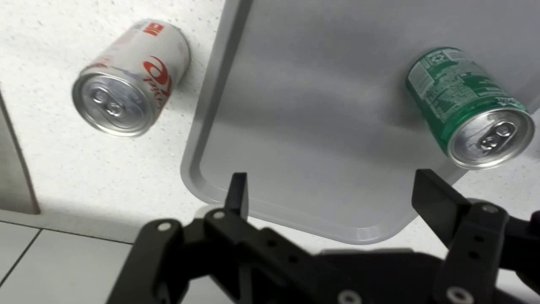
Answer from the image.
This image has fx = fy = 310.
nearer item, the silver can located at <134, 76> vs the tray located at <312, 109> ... The silver can.
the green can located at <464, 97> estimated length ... 0.108 metres.
